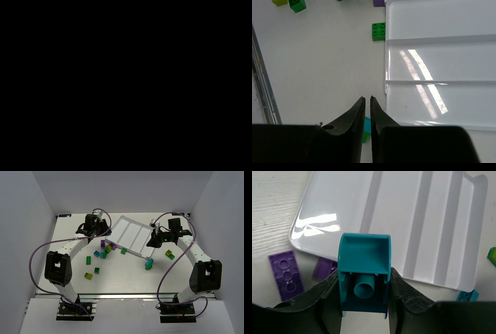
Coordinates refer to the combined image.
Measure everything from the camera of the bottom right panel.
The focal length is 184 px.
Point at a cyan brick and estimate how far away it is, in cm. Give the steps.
Position in the image: (364, 253)
Endpoints: (361, 311), (365, 234)
Span in the image = sqrt((365 - 361)^2 + (311 - 234)^2) = 77 px
Real span ≈ 5.5 cm
Depth = focal length * real span / span in the image = 184 * 5.5 / 77 = 13.1 cm
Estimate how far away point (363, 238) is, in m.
0.125
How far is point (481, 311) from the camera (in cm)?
3.3
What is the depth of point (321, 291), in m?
0.092
